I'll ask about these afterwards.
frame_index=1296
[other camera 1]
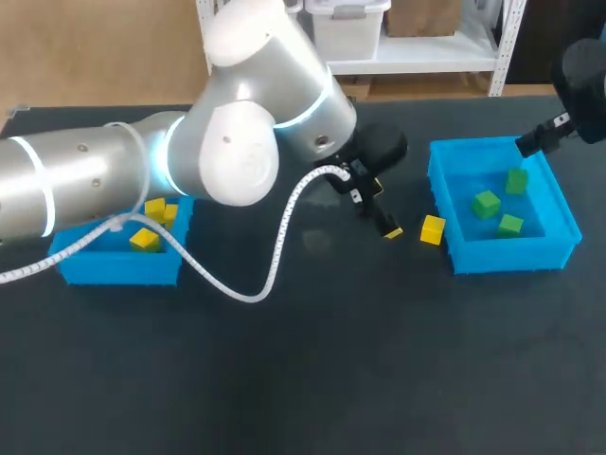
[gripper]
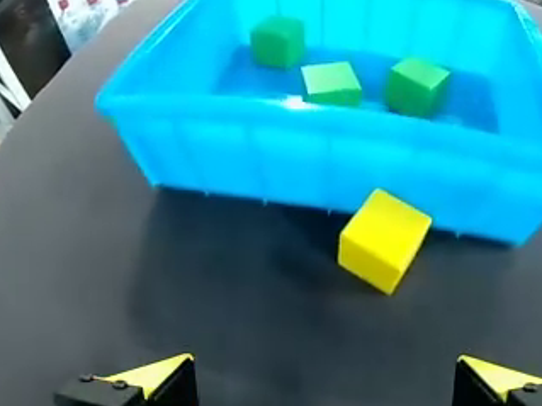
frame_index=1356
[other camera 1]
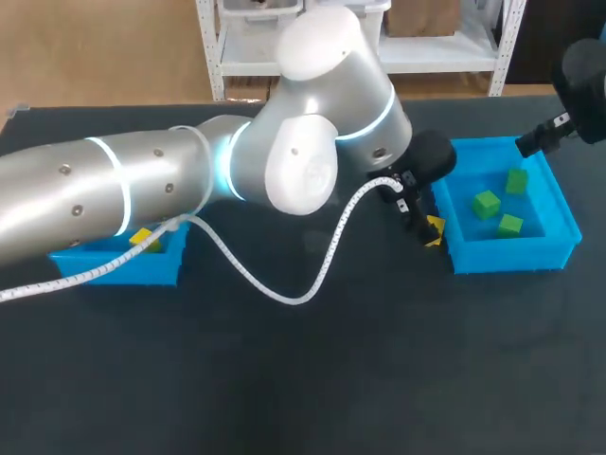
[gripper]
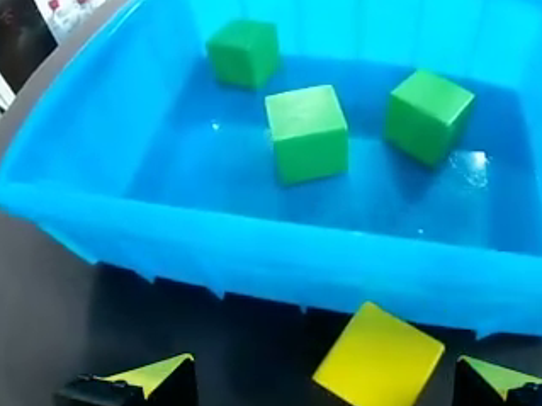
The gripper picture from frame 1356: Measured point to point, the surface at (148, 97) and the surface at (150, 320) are 11 centimetres apart.
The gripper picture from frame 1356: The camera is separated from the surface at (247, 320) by 14 centimetres.
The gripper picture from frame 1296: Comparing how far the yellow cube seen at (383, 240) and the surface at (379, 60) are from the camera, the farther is the surface at (379, 60).
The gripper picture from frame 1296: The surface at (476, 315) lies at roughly 15 centimetres from the camera.
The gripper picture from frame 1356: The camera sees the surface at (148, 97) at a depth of 18 centimetres.
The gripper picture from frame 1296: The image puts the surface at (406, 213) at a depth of 15 centimetres.
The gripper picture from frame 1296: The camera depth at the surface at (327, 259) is 17 centimetres.
